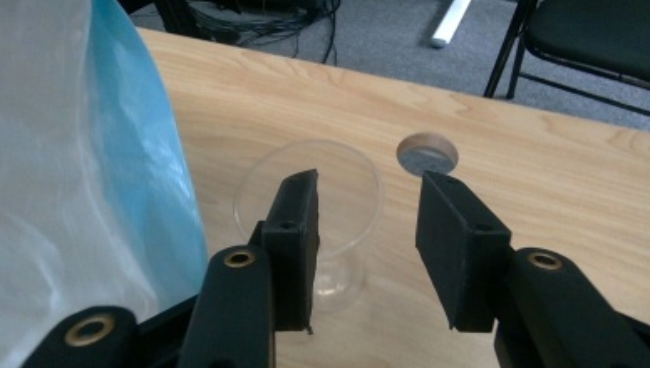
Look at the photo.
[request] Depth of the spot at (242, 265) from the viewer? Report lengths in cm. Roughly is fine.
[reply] 7 centimeters
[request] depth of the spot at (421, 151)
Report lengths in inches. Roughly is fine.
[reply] 12 inches
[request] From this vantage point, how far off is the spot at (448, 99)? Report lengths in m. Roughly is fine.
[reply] 0.34 meters
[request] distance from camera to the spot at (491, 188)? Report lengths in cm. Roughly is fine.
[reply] 27 centimeters
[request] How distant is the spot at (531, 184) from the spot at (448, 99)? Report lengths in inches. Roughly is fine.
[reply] 4 inches
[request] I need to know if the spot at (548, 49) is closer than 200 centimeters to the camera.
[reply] yes
